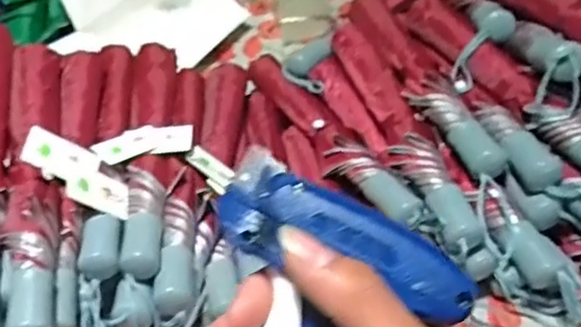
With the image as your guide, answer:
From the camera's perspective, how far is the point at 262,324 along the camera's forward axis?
25.7 centimetres

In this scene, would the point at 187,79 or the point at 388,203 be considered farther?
the point at 187,79

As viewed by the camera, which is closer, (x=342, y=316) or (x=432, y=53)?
(x=342, y=316)

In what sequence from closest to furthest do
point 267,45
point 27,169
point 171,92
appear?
1. point 27,169
2. point 171,92
3. point 267,45

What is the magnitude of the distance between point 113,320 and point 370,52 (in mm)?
433

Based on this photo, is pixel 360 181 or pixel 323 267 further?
pixel 360 181

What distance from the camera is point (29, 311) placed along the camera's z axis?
514 millimetres

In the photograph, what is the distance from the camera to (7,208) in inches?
22.66

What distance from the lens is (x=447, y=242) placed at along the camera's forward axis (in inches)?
24.79

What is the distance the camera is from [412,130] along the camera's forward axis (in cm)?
70.1

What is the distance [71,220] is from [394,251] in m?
0.428

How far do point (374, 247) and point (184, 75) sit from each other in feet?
1.991

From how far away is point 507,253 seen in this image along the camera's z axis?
64.8 centimetres

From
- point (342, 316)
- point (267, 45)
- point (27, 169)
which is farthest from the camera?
point (267, 45)

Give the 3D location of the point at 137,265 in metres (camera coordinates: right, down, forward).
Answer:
(-0.140, 0.093, 0.584)

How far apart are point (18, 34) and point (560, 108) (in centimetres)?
74.6

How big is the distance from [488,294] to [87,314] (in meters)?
0.387

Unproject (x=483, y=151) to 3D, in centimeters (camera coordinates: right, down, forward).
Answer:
(18.9, -1.1, 66.6)

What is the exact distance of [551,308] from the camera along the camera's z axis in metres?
0.642

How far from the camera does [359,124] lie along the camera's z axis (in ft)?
2.498

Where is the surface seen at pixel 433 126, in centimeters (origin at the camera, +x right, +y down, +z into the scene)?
(15.0, -3.9, 71.0)

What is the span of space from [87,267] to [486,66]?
47.2cm

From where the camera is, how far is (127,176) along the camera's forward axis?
0.641 metres
